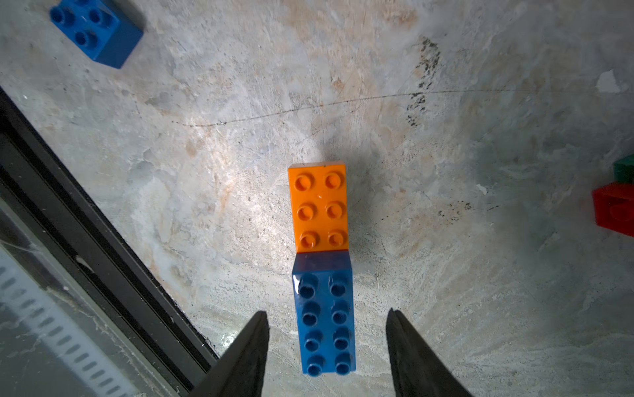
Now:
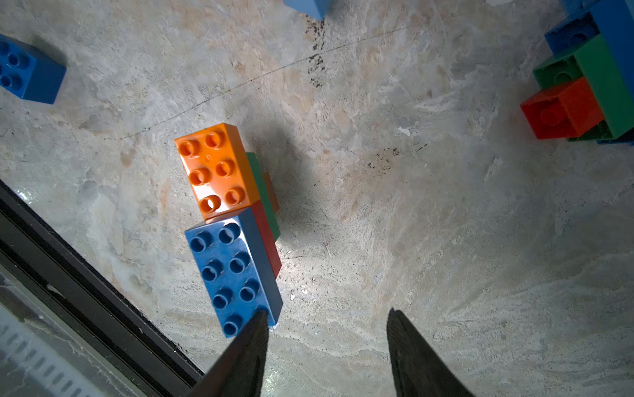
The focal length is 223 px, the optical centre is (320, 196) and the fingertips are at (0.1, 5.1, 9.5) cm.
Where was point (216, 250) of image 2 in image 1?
[322, 299]
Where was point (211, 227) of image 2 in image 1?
[320, 274]
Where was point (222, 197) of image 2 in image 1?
[323, 237]
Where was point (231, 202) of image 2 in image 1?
[333, 245]
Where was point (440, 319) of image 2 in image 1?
[461, 359]
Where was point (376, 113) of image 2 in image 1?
[460, 166]
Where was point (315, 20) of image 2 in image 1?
[429, 57]
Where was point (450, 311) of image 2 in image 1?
[472, 354]
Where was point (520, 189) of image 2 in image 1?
[566, 264]
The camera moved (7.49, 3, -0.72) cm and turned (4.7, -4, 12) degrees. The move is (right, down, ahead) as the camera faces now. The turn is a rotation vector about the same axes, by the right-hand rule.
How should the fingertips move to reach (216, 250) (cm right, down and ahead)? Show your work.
Same point in image 1: (322, 299)
Lens distortion: small
Without the rotation = (322, 299) rotated by (-4.7, 4, -12) degrees = (362, 318)
Shift in x = 362 − 216 = 146 px
Pixels from centre = 362 − 320 = 42 px
Depth = (focal length × move right − pixels from centre × move ahead) / shift = (223 × 7.49 − 42 × (-0.72)) / 146 = (1670.27 − (-30.24)) / 146 = 1700.51 / 146 = 11.6 cm
Right of the camera ≈ -5.5 cm
Down from the camera ≈ 2.6 cm
Offset = (right, down, depth) − fingertips = (-5.5, 2.6, 11.6) − (0.1, 5.1, 9.5) = (-5.6, -2.5, 2.1) cm
Between the fingers? no
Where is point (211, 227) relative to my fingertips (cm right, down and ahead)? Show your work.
Same point in image 1: (320, 274)
Lens distortion: small
Without the rotation = (320, 274) rotated by (-4.7, 4, -12) degrees = (355, 292)
Shift in x = 355 − 211 = 144 px
Pixels from centre = 355 − 320 = 35 px
Depth = (focal length × move right − pixels from centre × move ahead) / shift = (223 × 7.49 − 35 × (-0.72)) / 144 = (1670.27 − (-25.2)) / 144 = 1695.47 / 144 = 11.8 cm
Right of the camera = (x − centre x) × depth / focal length = (211 − 320) × 11.8 / 223 = -5.8 cm
Down from the camera = (y − centre y) × depth / focal length = (227 − 196) × 11.8 / 223 = 1.6 cm
Offset = (right, down, depth) − fingertips = (-5.8, 1.6, 11.8) − (0.1, 5.1, 9.5) = (-5.9, -3.5, 2.3) cm
Between the fingers? no
